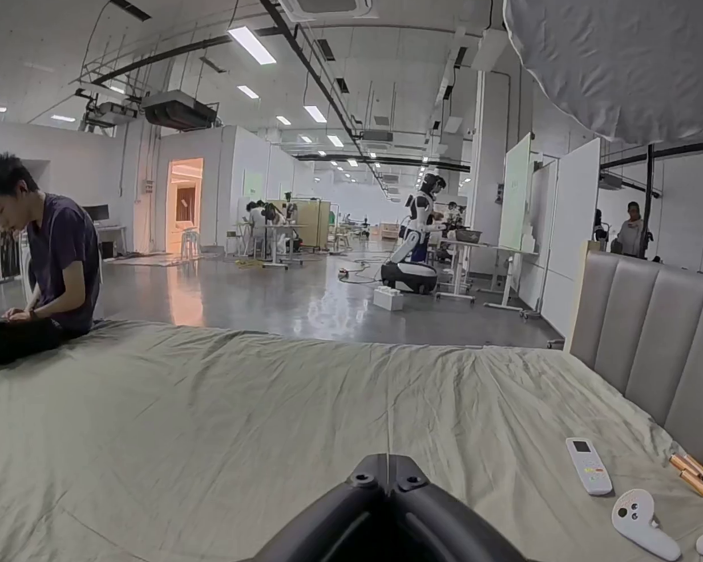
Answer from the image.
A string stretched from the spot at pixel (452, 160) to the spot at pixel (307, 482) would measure 291.9 in.
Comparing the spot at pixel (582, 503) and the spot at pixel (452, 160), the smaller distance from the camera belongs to the spot at pixel (582, 503).
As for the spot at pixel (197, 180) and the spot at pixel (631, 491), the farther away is the spot at pixel (197, 180).
